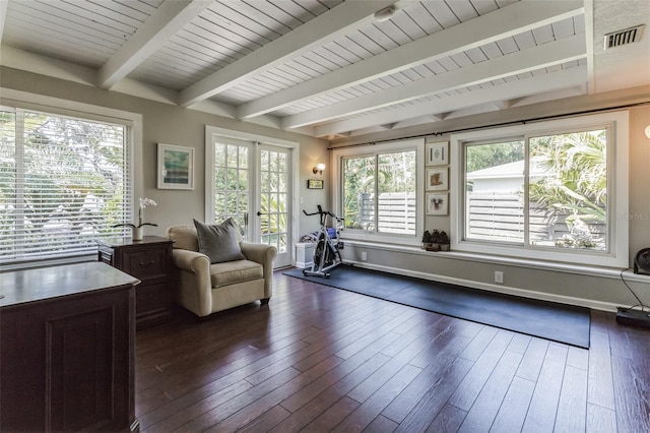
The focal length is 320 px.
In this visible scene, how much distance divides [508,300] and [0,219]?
5227 mm

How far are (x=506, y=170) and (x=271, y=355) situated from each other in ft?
12.4

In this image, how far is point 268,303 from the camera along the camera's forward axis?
3.60 metres

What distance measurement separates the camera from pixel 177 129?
13.0 feet

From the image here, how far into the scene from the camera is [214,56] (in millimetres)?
2980

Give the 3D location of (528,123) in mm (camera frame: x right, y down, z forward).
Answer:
(2560, -1168, 3988)

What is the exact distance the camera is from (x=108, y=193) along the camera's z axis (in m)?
3.40

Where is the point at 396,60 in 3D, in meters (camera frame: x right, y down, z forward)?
(0.63, -1.36, 2.77)

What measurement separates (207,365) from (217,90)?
2.67 m

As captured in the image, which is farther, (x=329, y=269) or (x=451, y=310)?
(x=329, y=269)

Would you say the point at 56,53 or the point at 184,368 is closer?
the point at 184,368

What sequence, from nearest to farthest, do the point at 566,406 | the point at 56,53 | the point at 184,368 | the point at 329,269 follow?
the point at 566,406 < the point at 184,368 < the point at 56,53 < the point at 329,269

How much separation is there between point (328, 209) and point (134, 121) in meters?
3.51

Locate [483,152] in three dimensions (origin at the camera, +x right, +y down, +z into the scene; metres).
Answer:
(2.23, -0.89, 4.46)

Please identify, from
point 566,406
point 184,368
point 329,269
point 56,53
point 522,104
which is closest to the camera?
point 566,406

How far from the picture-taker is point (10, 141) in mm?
2830

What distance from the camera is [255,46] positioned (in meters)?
2.78

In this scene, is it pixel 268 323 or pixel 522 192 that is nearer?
pixel 268 323

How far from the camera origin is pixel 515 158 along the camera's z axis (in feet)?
13.8

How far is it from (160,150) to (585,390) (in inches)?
174

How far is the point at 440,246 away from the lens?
468 centimetres

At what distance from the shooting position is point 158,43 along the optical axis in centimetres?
237

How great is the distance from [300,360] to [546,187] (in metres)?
3.64
